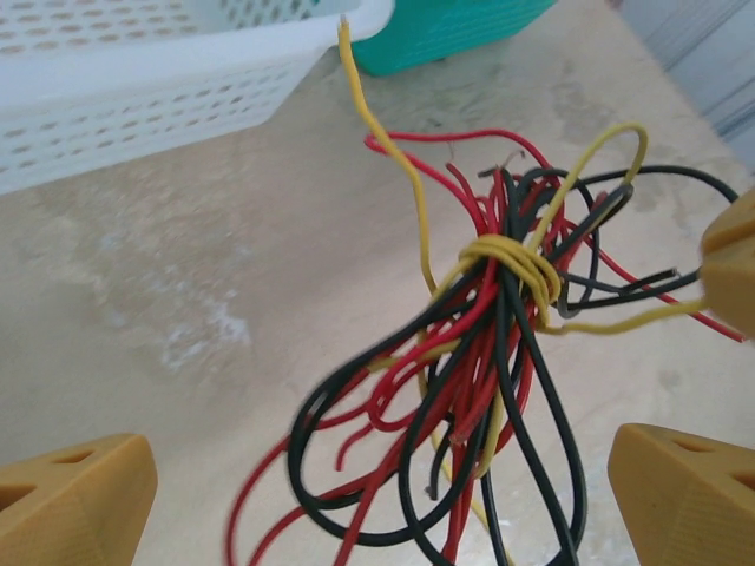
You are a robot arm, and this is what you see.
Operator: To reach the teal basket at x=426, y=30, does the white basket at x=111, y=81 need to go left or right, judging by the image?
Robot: right
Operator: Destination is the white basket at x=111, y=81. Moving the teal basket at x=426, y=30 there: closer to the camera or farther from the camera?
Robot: closer
